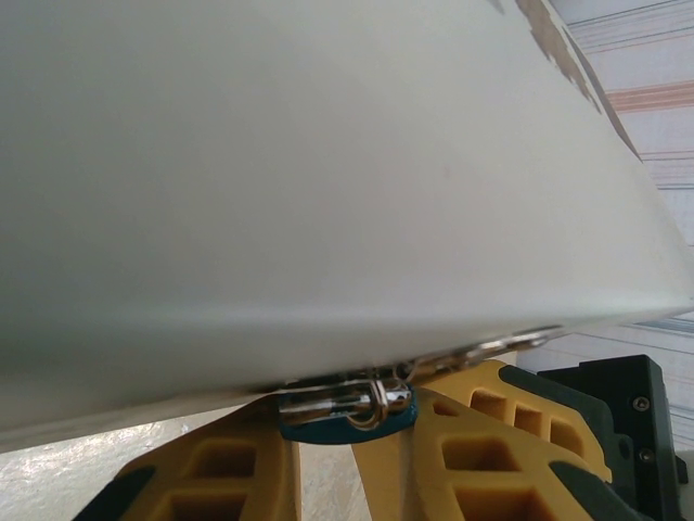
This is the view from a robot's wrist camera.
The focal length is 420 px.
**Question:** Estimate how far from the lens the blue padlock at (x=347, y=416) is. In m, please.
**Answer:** 0.068 metres

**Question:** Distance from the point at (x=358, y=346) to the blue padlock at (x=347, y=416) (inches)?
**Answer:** 0.7 inches

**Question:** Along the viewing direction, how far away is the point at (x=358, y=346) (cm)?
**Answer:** 5.7 centimetres

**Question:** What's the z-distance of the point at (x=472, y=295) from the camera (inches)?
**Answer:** 2.5 inches

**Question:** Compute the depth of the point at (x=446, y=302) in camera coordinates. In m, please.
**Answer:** 0.061 metres

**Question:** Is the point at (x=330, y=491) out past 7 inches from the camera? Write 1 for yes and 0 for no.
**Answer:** 1

